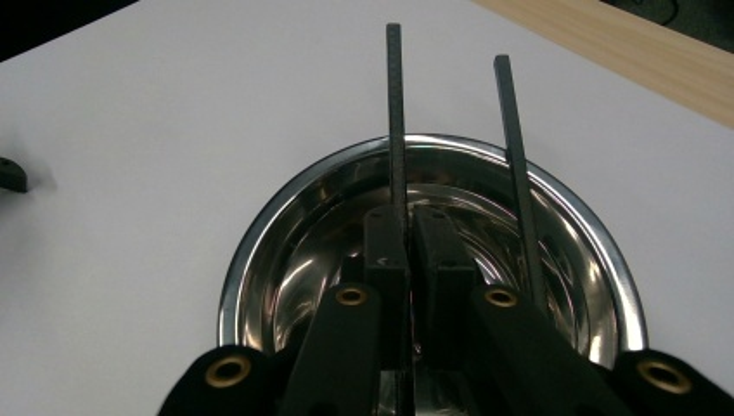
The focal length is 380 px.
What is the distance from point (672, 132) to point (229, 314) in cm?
24.8

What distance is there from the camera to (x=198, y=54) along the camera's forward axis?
291 millimetres

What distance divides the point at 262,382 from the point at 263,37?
29.5 centimetres

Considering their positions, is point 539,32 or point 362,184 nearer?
point 362,184

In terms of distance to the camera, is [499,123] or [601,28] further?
[601,28]

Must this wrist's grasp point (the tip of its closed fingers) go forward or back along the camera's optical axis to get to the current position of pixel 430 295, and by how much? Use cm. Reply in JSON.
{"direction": "back", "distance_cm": 4.1}

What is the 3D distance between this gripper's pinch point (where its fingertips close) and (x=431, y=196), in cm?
5.7

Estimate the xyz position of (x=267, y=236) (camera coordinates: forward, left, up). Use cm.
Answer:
(14.6, 3.8, -1.1)

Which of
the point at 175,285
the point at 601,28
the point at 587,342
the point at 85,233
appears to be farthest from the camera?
the point at 601,28

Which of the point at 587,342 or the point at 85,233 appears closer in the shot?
the point at 587,342

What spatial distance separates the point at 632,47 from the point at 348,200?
0.871 ft

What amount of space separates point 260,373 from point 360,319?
0.017m

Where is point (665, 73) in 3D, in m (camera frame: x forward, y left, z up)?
(0.265, -0.212, 0.095)

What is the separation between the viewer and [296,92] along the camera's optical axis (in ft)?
0.846

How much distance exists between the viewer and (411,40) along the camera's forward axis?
0.902ft

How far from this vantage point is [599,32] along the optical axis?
29.4 centimetres

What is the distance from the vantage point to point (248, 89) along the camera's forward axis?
0.265 meters

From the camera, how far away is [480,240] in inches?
6.45

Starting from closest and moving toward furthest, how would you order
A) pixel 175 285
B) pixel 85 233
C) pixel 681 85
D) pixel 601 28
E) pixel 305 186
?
pixel 305 186
pixel 175 285
pixel 85 233
pixel 681 85
pixel 601 28

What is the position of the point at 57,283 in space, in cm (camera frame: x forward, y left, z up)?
(20.0, 16.5, -4.1)

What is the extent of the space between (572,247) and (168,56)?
309mm

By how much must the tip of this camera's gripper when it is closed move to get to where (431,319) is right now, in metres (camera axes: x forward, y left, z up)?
(-0.040, -0.004, -0.015)

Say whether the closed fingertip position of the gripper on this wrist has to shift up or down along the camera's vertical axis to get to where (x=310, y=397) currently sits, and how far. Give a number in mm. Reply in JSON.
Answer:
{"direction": "down", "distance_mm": 17}

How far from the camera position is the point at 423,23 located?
0.284m

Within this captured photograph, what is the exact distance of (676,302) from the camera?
165 millimetres

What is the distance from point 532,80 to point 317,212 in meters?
0.174

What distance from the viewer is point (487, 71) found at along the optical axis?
0.251 meters
